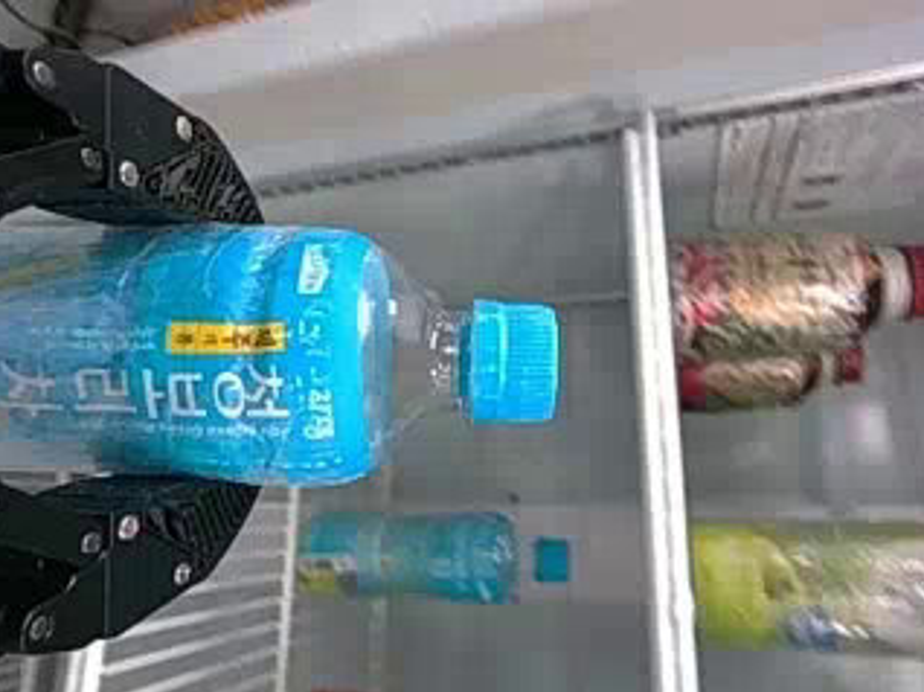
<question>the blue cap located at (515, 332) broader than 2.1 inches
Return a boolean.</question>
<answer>false</answer>
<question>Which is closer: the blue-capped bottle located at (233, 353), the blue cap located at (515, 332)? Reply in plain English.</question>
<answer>Of the blue-capped bottle located at (233, 353) and the blue cap located at (515, 332), nearest the camera position is the blue-capped bottle.</answer>
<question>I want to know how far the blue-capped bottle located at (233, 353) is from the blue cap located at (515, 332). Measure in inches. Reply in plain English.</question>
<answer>distance from the blue-capped bottle located at (233, 353) to the blue cap located at (515, 332) is roughly 2.6 inches</answer>
